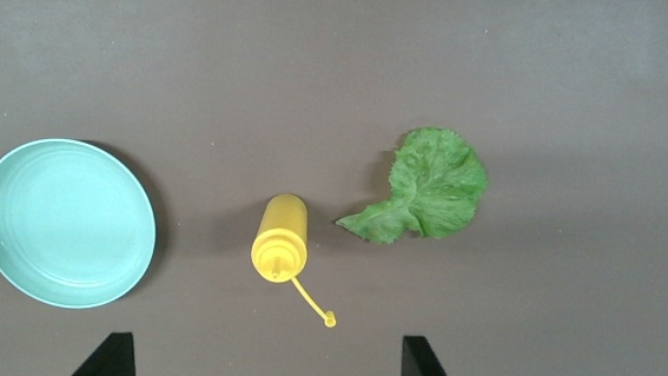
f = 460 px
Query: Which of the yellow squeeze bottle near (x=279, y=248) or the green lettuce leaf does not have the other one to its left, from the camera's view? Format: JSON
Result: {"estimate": "the yellow squeeze bottle"}
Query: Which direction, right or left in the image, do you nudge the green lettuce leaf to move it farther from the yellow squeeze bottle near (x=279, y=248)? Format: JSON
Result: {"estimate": "right"}
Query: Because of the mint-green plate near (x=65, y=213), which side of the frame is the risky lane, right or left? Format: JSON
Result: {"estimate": "left"}
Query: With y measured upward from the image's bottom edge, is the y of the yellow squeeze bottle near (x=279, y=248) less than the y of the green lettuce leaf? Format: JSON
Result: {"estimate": "yes"}
